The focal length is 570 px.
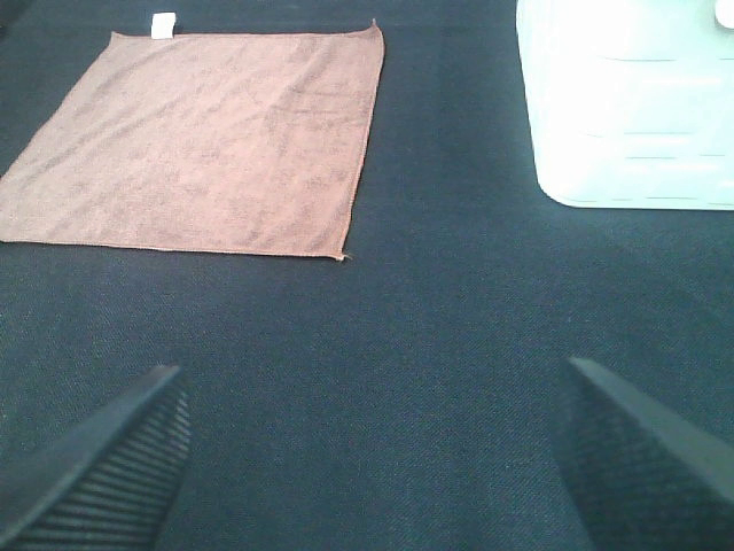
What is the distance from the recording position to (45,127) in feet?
1.857

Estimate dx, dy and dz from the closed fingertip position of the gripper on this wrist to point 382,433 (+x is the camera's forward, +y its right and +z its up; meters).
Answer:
(0.238, 0.009, -0.079)

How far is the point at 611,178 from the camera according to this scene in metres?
0.438

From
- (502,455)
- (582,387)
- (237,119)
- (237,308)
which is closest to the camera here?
(582,387)

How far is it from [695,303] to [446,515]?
23.1cm

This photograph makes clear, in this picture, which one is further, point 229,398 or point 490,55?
point 490,55

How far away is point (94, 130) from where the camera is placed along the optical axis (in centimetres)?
56.0

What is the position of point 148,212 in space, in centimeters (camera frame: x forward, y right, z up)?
(48.8, -18.5, 3.6)

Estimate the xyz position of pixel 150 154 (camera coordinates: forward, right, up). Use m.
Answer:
(0.534, -0.200, 0.094)

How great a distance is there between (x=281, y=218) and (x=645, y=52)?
286 mm

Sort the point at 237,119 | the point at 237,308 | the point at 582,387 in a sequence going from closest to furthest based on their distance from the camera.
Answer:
the point at 582,387 < the point at 237,308 < the point at 237,119

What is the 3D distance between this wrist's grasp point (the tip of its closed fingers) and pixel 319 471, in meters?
0.248

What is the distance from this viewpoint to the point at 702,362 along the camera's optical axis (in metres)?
0.377

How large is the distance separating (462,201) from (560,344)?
0.146m

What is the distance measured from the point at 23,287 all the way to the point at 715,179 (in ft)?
1.735

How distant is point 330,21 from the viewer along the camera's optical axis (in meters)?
0.661

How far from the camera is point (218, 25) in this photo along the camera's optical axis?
26.24 inches

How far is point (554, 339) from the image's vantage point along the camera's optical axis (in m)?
0.393

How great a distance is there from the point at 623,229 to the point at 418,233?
159mm

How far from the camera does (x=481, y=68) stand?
589mm

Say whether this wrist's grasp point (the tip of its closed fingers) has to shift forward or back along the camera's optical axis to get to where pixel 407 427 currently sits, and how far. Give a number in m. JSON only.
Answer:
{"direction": "forward", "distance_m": 0.239}

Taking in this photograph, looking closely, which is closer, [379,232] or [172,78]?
[379,232]

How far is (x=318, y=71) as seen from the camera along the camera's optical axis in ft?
1.976

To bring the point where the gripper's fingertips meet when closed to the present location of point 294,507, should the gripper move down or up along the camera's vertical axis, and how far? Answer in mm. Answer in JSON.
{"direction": "down", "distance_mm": 114}

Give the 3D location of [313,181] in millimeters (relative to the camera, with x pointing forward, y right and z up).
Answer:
(501, -47, 64)

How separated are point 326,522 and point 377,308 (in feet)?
0.482

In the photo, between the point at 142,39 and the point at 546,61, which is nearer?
the point at 546,61
